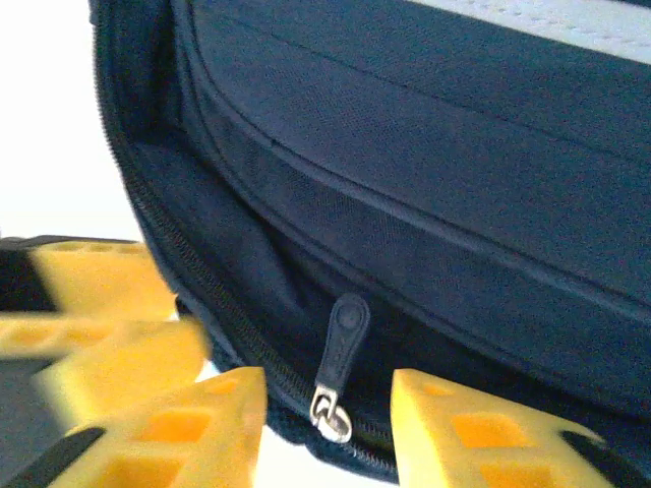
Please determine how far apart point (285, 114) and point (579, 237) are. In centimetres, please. 8.6 cm.
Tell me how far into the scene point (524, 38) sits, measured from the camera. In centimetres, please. 9.6 cm.
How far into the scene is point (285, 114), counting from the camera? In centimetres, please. 12.0 cm.
